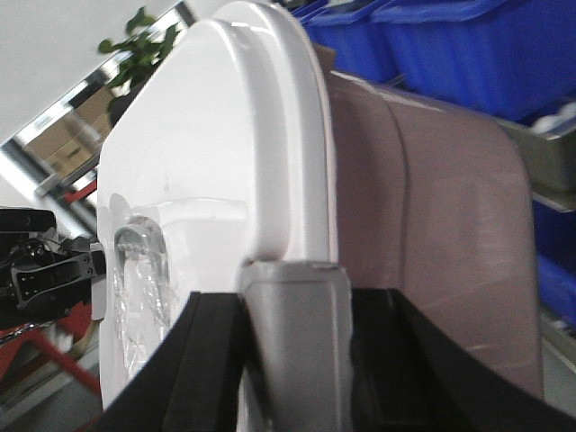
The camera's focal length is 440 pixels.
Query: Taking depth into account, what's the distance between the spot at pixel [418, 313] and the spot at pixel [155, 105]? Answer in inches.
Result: 6.6 in.
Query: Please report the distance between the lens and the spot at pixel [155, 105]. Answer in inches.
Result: 8.6 in.
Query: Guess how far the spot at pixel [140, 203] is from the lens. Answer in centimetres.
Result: 23.5 cm.
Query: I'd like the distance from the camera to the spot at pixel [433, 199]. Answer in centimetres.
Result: 18.2 cm.
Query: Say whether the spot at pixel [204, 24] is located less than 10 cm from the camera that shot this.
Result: No.
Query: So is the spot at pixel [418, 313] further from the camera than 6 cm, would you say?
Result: Yes.
